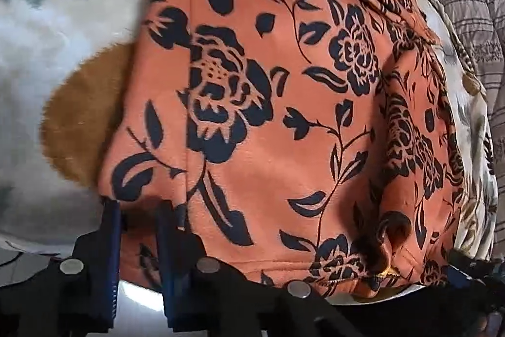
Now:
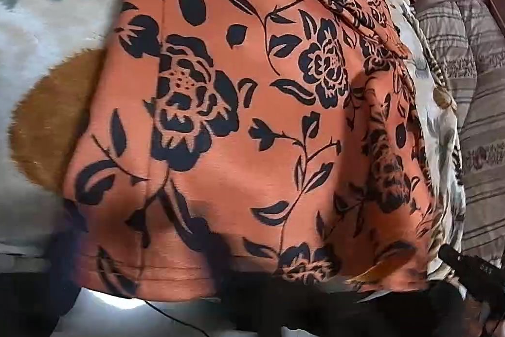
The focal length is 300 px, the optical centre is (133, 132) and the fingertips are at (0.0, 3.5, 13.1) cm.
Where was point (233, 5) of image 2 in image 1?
out of view
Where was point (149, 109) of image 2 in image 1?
[183, 100]
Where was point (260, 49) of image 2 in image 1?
[290, 37]
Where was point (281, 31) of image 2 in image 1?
[309, 18]
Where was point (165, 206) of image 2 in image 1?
[205, 199]
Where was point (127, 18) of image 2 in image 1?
[156, 10]
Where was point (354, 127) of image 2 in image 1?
[386, 114]
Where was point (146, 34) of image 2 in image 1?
[175, 26]
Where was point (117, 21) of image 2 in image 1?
[145, 14]
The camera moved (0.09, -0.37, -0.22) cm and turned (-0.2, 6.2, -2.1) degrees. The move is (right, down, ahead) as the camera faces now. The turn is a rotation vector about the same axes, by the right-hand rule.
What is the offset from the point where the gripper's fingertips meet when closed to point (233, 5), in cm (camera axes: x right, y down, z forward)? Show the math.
In image 1: out of view, so can't triangulate
Depth ≈ 17.4 cm
Right of the camera ≈ 6.5 cm
Down from the camera ≈ -8.3 cm
From the fingertips = (right, down, depth) - fingertips = (6.5, -8.3, 17.4) - (0.0, 3.5, 13.1) = (6.5, -11.8, 4.3) cm
Would closing now pinch that exact spot? no
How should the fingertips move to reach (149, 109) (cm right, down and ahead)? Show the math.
In image 1: (183, 100)
Lens distortion: small
Corrected for the turn = (183, 100) rotated by (0.2, -6.2, 2.1) degrees = (151, 101)
Shift in y = 101 - 109 = -8 px, too small to triangulate
Depth ≈ 13.7 cm
Right of the camera = (x - centre x) * depth / focal length = (149 - 133) * 13.7 / 300 = 0.7 cm
Down from the camera = (y - centre y) * depth / focal length = (109 - 132) * 13.7 / 300 = -1.1 cm
From the fingertips = (right, down, depth) - fingertips = (0.7, -1.1, 13.7) - (0.0, 3.5, 13.1) = (0.7, -4.6, 0.6) cm
Would closing now pinch that exact spot? no
